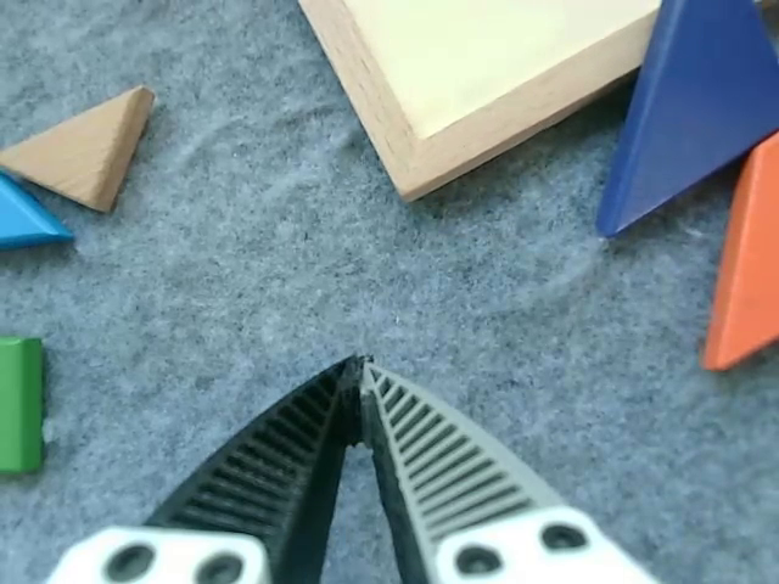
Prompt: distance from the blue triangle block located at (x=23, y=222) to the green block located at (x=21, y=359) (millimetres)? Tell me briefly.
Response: Around 36 millimetres, point to point.

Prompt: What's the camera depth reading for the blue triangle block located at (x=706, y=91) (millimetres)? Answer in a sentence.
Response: It's about 112 millimetres away.

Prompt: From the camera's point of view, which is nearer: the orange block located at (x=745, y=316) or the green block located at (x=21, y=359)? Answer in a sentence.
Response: That's the orange block.

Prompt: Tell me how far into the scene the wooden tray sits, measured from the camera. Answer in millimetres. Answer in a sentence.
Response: The wooden tray sits about 132 millimetres away.

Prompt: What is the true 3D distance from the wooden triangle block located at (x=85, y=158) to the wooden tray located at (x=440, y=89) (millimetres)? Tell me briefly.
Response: 92 millimetres

